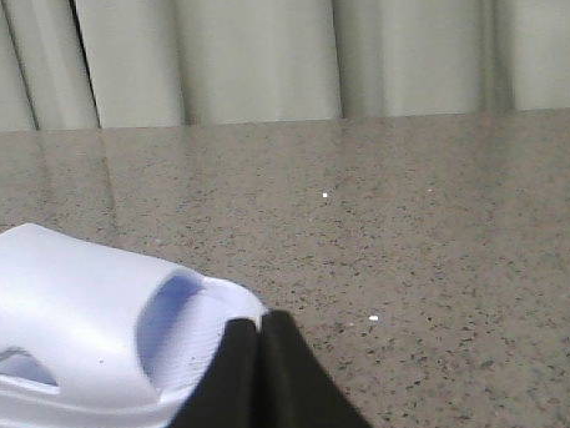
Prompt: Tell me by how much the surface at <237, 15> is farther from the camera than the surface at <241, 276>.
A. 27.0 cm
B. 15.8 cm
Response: A

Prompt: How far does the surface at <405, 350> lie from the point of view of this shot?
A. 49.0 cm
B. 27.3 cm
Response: B

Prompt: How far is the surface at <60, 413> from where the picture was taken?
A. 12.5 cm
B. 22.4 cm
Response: B

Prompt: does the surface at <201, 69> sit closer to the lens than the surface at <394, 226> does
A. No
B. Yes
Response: A

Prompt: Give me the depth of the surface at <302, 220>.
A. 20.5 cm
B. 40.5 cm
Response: B

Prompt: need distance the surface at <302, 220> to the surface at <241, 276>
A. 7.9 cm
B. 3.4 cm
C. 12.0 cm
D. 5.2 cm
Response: A

